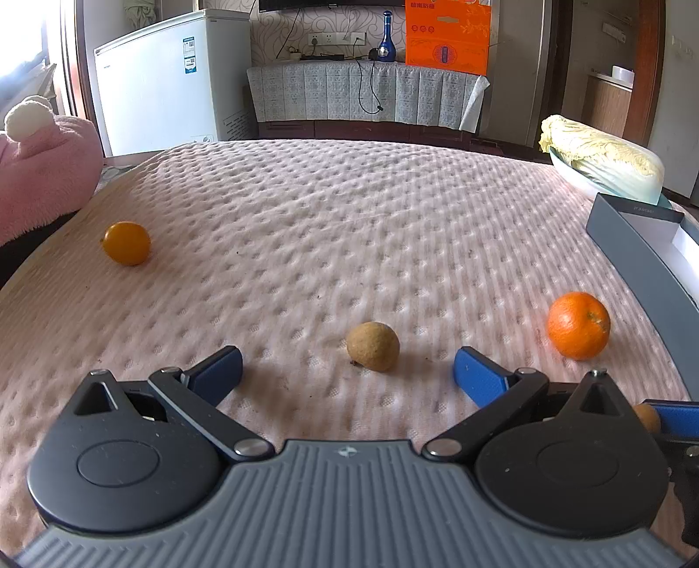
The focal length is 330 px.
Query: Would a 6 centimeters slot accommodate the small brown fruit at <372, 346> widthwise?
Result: Yes.
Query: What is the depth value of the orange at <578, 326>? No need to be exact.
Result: Relative to the camera, the orange at <578, 326> sits at a depth of 14 centimeters.
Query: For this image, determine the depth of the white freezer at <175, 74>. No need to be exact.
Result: From the lens, the white freezer at <175, 74> is about 125 centimeters away.
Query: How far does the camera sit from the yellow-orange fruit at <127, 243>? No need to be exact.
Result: The yellow-orange fruit at <127, 243> is at a depth of 20 centimeters.
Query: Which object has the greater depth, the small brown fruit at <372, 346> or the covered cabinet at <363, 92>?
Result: Comparing how far the small brown fruit at <372, 346> and the covered cabinet at <363, 92> are from the camera, the farther is the covered cabinet.
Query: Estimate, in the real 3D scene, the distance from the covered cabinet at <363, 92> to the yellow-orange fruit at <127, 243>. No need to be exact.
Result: The actual distance between the covered cabinet at <363, 92> and the yellow-orange fruit at <127, 243> is close to 154 centimeters.
